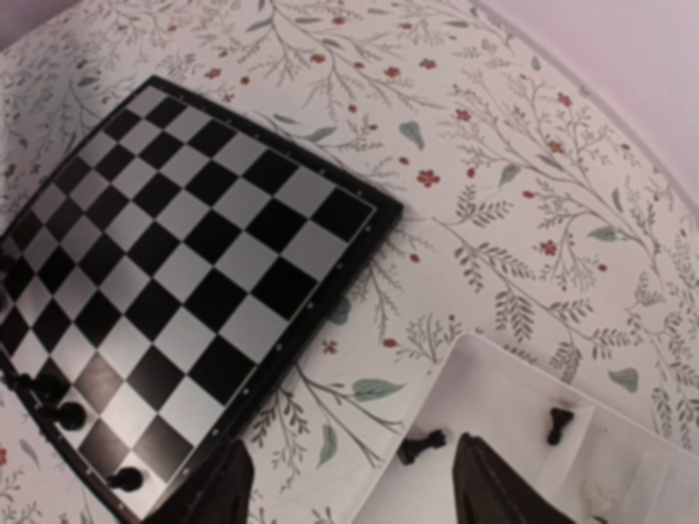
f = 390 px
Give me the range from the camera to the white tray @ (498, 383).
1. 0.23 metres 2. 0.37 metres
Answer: 1. 0.23 metres
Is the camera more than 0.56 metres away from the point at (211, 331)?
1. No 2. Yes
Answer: 1. No
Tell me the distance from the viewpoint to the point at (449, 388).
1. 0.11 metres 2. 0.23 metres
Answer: 2. 0.23 metres
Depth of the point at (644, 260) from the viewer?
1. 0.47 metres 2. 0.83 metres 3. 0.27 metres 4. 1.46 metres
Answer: 3. 0.27 metres
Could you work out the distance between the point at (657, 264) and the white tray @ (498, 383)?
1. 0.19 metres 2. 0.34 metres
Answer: 1. 0.19 metres
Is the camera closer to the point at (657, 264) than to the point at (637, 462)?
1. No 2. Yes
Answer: 1. No
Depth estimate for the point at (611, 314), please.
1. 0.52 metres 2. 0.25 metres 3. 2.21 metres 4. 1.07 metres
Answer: 2. 0.25 metres
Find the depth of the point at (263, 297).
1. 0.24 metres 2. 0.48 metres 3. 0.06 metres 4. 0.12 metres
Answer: 1. 0.24 metres
